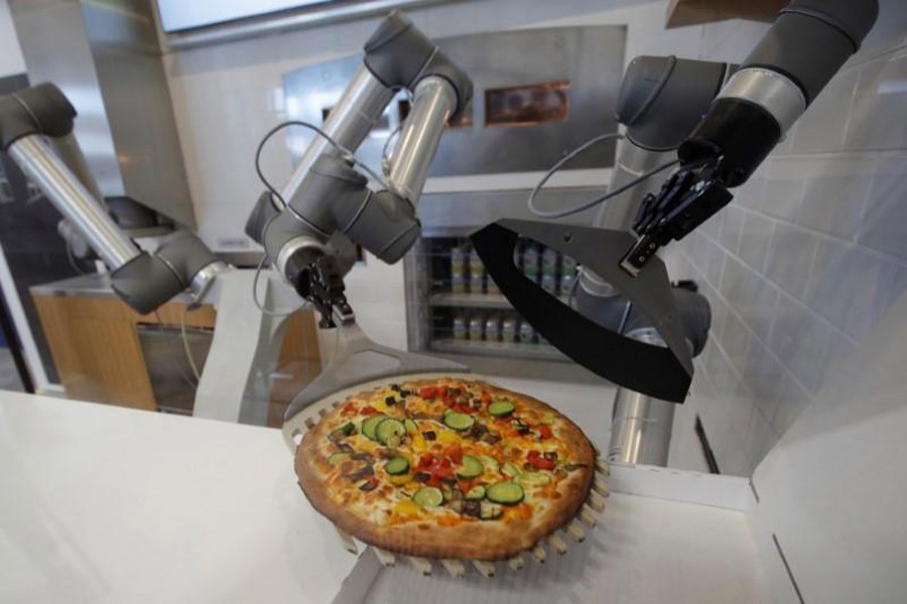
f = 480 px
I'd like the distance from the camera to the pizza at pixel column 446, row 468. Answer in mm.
around 518 mm

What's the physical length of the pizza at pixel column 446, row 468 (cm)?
around 32.2 cm

